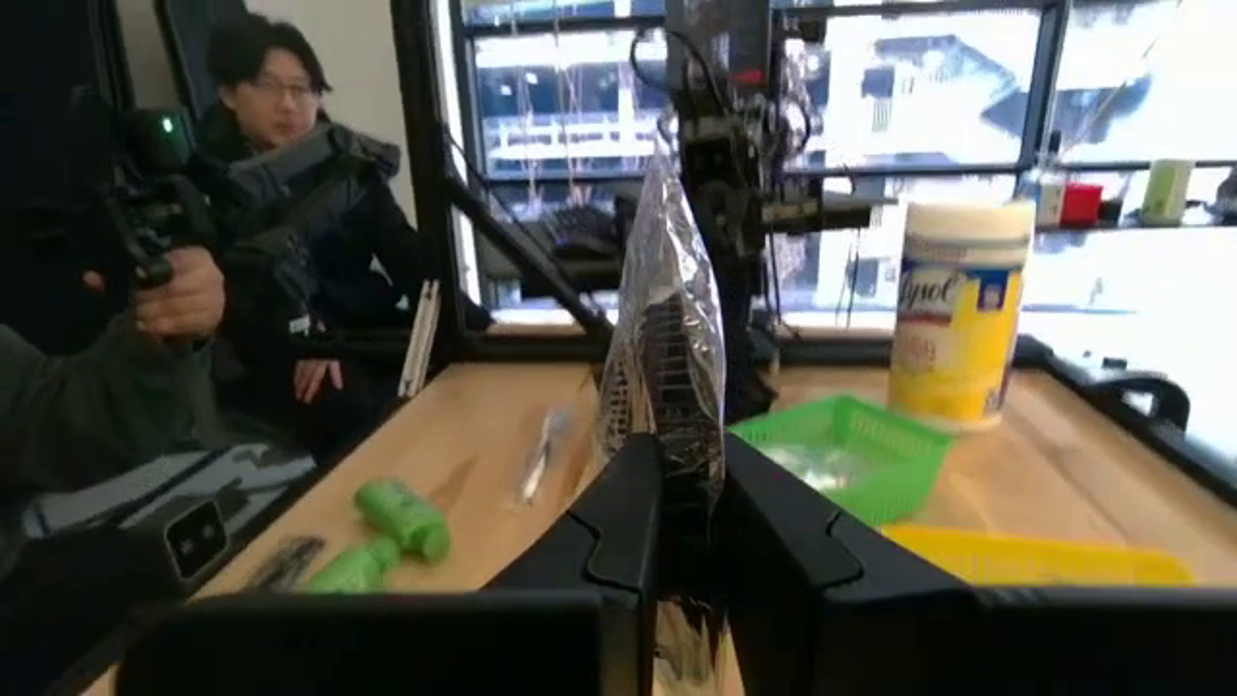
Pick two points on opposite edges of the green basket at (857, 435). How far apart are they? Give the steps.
True span: about 13.5 cm
Edge pixels: (761, 417), (930, 489)
Span in the image = sqrt((930 - 761)^2 + (489 - 417)^2) = 184 px
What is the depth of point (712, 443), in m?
0.095
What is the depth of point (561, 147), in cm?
347.7
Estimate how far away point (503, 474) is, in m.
0.548
